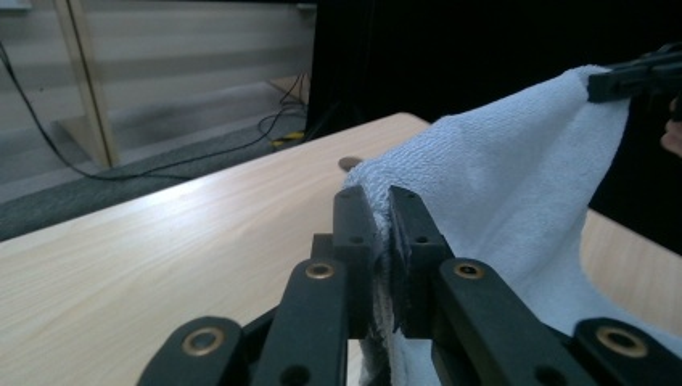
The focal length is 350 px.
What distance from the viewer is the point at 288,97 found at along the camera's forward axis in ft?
7.311

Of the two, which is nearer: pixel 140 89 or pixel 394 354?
pixel 394 354

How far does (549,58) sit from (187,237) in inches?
41.78

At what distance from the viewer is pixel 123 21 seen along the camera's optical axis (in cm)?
116.7

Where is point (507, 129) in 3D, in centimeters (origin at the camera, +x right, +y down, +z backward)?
(10.1, -3.9, -21.1)

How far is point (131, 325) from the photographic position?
0.277m

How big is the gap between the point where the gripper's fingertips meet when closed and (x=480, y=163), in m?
0.109

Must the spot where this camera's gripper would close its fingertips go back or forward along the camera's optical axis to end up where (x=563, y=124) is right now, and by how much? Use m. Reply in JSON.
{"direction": "forward", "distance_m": 0.143}

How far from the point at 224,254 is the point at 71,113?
120.6 cm

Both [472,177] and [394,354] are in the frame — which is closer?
[394,354]

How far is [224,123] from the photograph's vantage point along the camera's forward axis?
184.7 cm

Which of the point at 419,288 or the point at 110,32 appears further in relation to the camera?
the point at 110,32

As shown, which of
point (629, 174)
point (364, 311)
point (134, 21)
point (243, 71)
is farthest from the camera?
point (243, 71)

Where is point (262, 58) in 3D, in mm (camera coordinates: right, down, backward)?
(-383, -659, -1702)

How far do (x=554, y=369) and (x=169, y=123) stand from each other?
6.375ft

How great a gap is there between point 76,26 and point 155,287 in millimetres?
1169

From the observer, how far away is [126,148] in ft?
4.938

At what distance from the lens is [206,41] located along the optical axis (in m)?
1.432

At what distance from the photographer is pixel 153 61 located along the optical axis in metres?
1.312

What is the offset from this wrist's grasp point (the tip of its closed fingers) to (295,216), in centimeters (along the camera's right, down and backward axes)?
(-6.4, 2.0, -30.0)

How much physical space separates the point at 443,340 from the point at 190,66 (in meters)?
1.607

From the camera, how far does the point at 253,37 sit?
5.242ft

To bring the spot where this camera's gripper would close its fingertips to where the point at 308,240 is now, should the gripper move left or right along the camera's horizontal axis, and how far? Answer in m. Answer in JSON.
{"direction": "left", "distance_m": 0.046}

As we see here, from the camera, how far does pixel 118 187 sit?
131.9 cm

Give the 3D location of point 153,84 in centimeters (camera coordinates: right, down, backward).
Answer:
(-73.4, -42.7, -135.8)

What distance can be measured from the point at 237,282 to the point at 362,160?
28.5 cm

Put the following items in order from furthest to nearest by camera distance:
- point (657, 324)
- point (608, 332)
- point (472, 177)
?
point (657, 324) → point (472, 177) → point (608, 332)
